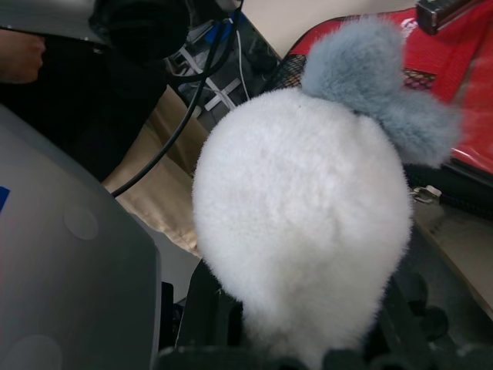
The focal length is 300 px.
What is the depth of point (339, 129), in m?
0.059
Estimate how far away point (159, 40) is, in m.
0.222
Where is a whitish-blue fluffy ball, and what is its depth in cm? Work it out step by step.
Location: (301, 216)
Edge pixels: (245, 327), (387, 21)
Apparent size = sqrt((387 - 245)**2 + (327 - 21)**2) = 337 px
Physical size ~ 6.8 cm
Depth = focal length * physical size / apparent size = 300 * 6.8 / 337 = 6.1 cm
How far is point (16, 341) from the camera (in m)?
0.107
